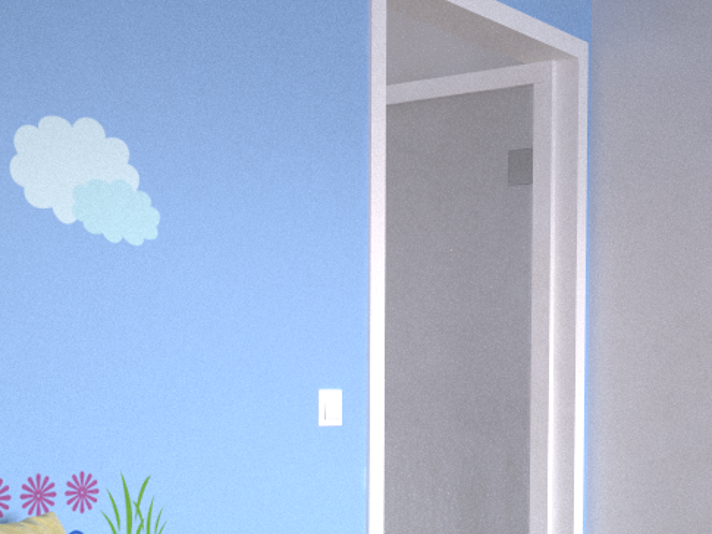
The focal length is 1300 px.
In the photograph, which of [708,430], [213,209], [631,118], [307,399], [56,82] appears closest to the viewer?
[56,82]

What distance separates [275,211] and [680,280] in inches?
55.8

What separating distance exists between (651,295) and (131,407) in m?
1.82

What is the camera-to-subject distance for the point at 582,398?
3743 mm

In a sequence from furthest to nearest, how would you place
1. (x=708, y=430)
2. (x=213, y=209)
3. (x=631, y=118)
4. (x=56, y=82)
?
(x=631, y=118)
(x=708, y=430)
(x=213, y=209)
(x=56, y=82)

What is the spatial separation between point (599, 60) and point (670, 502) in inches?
50.6

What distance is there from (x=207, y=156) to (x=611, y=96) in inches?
64.4

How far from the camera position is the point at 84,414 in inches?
90.2

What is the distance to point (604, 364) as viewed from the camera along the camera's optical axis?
3768mm

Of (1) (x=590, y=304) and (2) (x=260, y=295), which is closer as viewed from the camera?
(2) (x=260, y=295)

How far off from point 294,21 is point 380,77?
0.97 feet

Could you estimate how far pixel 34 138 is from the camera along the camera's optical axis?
2251mm

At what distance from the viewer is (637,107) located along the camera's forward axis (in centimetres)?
378

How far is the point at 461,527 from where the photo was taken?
3863 mm

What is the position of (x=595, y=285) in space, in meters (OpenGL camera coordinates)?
(0.69, -0.06, -3.81)

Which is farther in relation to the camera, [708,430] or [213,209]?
[708,430]

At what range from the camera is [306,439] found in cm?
277

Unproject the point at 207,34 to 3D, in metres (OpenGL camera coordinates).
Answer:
(-0.29, 0.45, -2.61)

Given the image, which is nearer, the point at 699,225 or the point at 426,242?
the point at 699,225

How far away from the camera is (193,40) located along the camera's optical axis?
2.57 m

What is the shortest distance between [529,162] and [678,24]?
21.6 inches

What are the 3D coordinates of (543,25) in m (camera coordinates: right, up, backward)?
(0.51, 0.65, -3.65)

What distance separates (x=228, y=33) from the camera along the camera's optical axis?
2656 mm
